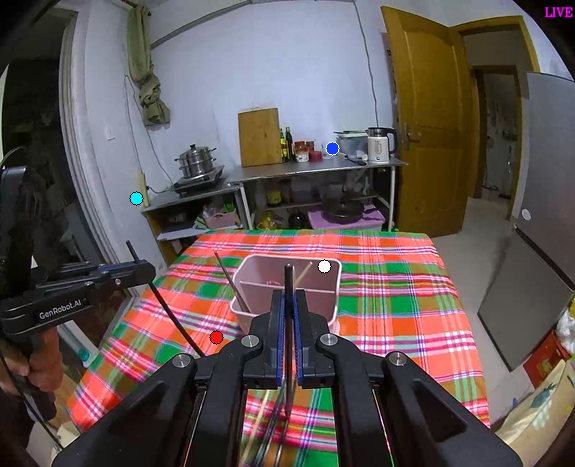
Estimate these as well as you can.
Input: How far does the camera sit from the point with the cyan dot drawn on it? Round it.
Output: 124 centimetres or so.
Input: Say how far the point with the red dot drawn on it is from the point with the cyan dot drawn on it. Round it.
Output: Best guess: 133 centimetres.
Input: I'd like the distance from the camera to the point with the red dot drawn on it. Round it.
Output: That's 37 centimetres.
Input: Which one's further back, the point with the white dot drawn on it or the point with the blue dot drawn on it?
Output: The point with the blue dot drawn on it is further away.
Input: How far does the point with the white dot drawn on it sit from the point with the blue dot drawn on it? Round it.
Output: 155 centimetres or so.
